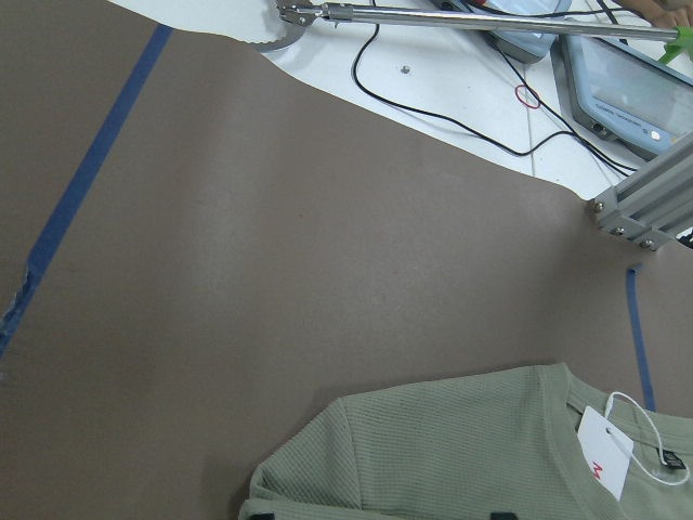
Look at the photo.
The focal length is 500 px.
deeper object, the surface at column 379, row 421 vs the surface at column 441, row 90:
the surface at column 441, row 90
camera range to the surface at column 653, row 493:
32.3 cm
the surface at column 110, row 174 distance to camera:
27.8 cm
true distance the surface at column 362, row 439 to the surface at column 110, row 174:
19.8 cm
distance between the surface at column 441, row 90 and the surface at column 379, row 421:
46.7 cm
the surface at column 362, row 439 camera range:
26.4 cm
line length the surface at column 337, row 199 to the surface at column 76, row 301:
16.5 cm
